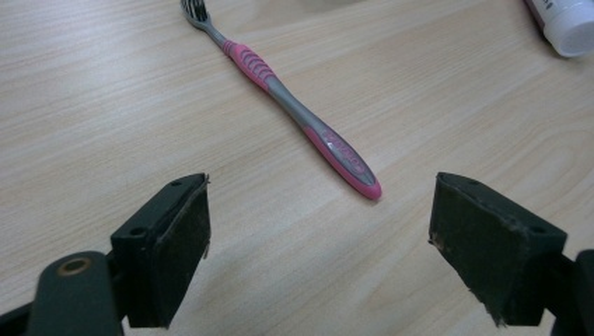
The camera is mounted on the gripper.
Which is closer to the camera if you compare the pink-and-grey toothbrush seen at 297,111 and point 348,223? Point 348,223
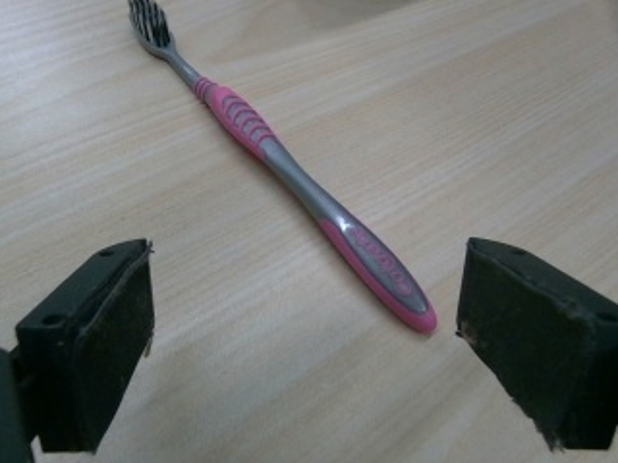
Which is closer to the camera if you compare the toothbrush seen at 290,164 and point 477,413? Point 477,413
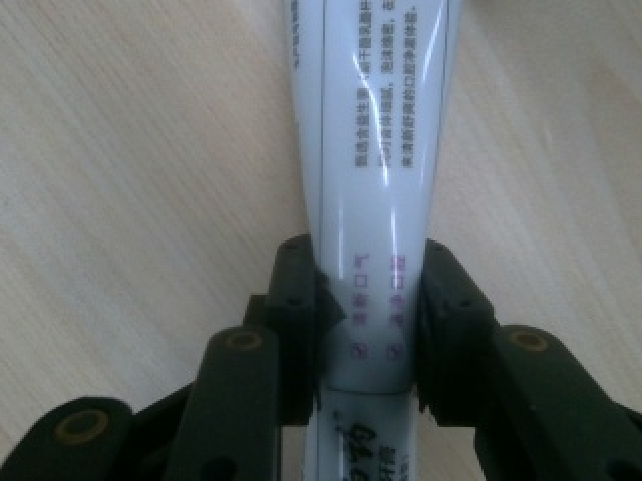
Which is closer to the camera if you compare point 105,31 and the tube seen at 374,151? The tube seen at 374,151
